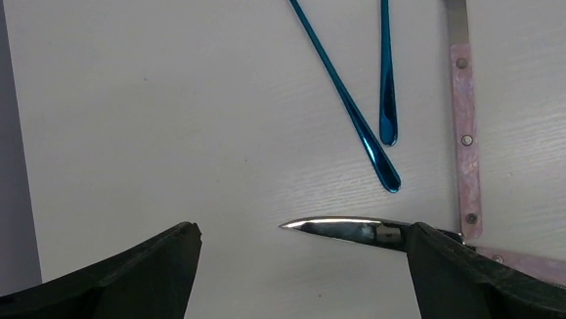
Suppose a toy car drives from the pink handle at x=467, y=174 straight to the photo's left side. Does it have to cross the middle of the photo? yes
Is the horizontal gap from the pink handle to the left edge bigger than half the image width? yes
